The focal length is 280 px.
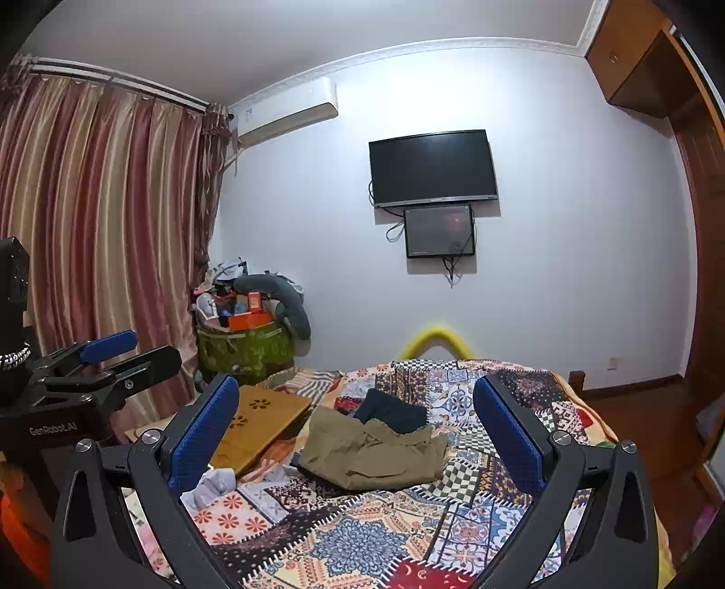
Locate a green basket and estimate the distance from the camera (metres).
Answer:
(244,349), 1.591 metres

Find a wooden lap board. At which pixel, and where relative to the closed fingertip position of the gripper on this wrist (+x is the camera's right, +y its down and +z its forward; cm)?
[258, 421], offset (-31.2, 35.1, 67.7)

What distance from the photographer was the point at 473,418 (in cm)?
69.1

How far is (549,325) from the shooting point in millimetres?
1385

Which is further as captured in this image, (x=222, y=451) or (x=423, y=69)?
(x=423, y=69)

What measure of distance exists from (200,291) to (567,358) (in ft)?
8.353

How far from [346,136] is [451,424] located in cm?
177.9

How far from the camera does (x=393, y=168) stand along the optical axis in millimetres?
1522

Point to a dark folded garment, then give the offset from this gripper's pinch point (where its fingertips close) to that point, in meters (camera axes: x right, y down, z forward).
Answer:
[391,410], offset (0.097, 0.253, 0.572)

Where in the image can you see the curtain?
(104,226)

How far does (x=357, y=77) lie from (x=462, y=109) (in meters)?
0.802

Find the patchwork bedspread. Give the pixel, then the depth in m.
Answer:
(362, 539), 0.287 m

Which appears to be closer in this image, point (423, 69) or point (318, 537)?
point (318, 537)

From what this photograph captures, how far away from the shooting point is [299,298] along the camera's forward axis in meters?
1.853

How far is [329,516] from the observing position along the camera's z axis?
34.7 centimetres

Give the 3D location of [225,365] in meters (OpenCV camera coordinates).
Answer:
(-0.848, 0.424, 1.668)

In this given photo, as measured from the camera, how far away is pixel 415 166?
58.03 inches

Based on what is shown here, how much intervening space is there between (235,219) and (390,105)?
147.2 cm

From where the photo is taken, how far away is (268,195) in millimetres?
1937

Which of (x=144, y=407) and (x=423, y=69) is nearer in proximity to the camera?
(x=144, y=407)

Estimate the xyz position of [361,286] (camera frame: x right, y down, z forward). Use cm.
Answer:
(4.2, -9.6, 178.0)

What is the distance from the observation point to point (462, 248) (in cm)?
145.4
